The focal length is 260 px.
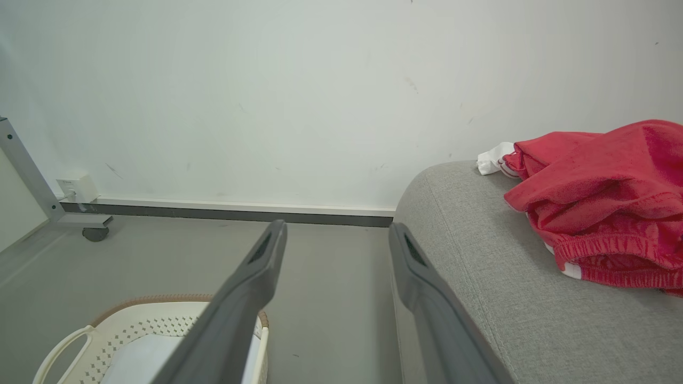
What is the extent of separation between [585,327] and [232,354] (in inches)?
10.19

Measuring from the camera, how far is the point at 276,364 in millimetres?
508

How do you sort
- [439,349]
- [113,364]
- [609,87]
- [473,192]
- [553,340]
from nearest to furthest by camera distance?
[439,349]
[553,340]
[473,192]
[113,364]
[609,87]

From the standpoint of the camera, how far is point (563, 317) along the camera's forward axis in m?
0.200

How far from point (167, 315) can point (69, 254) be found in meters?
0.580

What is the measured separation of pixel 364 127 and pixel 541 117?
1.448 ft

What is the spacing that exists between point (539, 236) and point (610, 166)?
100 mm

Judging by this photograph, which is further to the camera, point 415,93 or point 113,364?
point 415,93

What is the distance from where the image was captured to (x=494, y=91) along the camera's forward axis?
1.967ft

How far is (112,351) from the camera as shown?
16.83 inches

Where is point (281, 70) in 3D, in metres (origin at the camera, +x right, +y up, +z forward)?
(-0.137, 0.341, 0.616)

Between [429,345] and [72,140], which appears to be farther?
[72,140]

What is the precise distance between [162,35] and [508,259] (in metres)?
0.823

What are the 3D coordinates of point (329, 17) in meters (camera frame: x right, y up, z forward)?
(-0.020, 0.422, 0.549)

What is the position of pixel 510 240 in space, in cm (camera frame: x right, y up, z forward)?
(18.7, -3.0, 27.6)

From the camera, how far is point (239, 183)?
805mm

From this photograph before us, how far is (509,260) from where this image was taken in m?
0.258

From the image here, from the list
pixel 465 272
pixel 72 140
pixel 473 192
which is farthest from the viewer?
pixel 72 140

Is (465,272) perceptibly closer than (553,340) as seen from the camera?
No

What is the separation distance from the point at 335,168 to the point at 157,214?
65.2 centimetres

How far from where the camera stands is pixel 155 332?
0.478 meters

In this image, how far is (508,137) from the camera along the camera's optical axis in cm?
65.6

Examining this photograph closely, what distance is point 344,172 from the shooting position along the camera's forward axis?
754 millimetres
